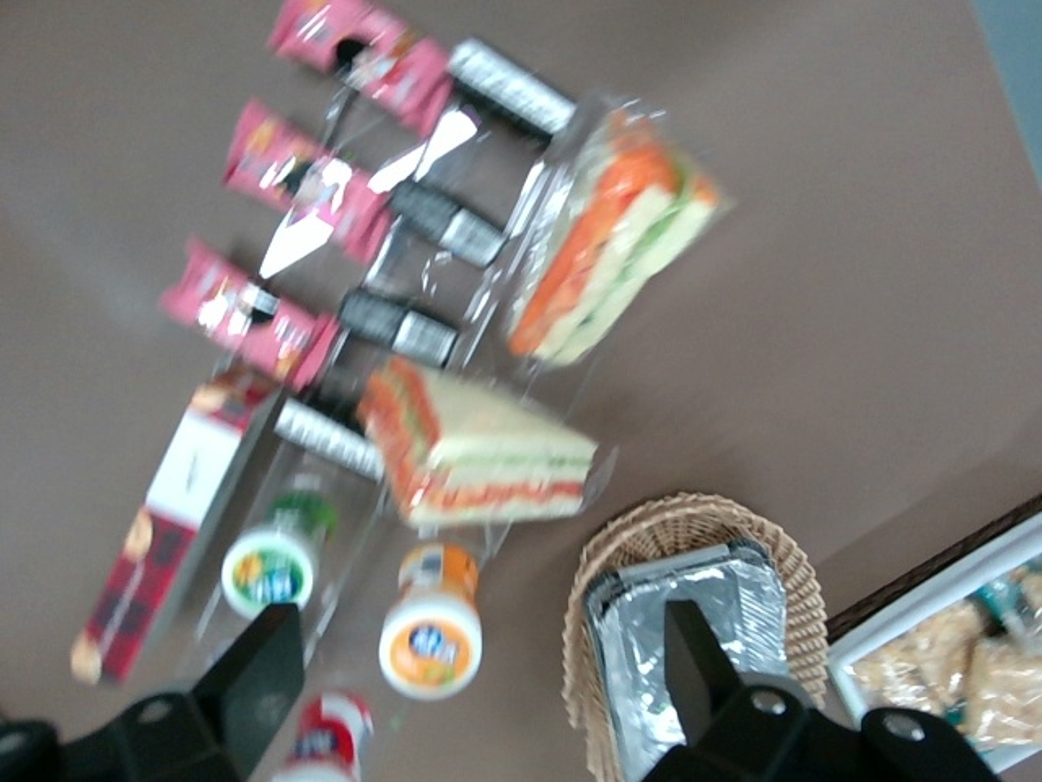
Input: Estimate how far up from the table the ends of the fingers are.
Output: 39.0 centimetres.
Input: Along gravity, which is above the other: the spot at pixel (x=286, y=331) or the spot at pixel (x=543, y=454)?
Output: The spot at pixel (x=543, y=454).
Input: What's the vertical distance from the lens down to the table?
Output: 53.0 centimetres.
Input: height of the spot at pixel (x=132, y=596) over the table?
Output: 11.3 centimetres.
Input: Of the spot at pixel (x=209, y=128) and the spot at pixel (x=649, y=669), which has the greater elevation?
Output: The spot at pixel (x=649, y=669).
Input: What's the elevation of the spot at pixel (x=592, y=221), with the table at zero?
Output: 23.4 centimetres.
